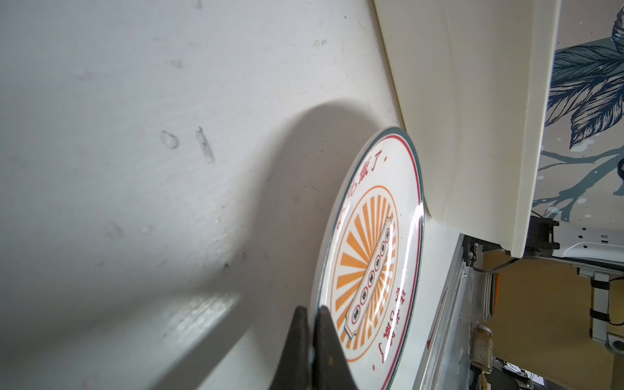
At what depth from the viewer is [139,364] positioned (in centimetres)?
6.6

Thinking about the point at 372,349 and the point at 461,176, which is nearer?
the point at 372,349

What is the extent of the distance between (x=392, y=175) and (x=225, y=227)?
0.123 meters

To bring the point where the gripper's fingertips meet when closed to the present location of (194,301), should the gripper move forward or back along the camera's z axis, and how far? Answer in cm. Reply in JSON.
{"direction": "back", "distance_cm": 1.7}

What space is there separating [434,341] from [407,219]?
0.280 meters

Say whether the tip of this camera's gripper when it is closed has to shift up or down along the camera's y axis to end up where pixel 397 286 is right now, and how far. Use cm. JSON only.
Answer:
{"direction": "down", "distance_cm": 3.1}

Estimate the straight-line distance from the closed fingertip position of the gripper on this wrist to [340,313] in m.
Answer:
0.042

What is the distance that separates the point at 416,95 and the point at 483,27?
5.5 cm

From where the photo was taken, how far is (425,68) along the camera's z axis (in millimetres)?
149

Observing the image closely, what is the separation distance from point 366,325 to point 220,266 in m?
0.125

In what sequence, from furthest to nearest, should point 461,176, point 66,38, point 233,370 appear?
point 461,176
point 233,370
point 66,38

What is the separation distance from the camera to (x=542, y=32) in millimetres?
101

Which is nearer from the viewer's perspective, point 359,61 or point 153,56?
point 153,56

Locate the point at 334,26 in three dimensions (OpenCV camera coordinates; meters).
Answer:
(0.013, -0.084, 0.121)

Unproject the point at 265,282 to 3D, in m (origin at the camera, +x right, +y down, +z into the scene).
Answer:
(-0.020, 0.039, 0.099)

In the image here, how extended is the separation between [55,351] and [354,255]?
0.123m

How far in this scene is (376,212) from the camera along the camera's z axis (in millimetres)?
157

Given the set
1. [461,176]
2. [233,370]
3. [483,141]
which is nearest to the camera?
[233,370]

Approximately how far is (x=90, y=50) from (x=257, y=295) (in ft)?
0.302

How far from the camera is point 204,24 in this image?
0.233ft

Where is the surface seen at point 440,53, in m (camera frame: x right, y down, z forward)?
(0.081, -0.080, 0.137)

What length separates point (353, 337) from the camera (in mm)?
144

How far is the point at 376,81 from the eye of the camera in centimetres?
16.4

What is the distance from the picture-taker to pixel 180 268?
0.072 meters

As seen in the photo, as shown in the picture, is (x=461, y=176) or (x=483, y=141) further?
(x=461, y=176)

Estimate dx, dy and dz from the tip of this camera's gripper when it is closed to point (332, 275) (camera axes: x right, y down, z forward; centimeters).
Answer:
(1.3, -0.8, 2.4)

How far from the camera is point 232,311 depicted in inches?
3.49
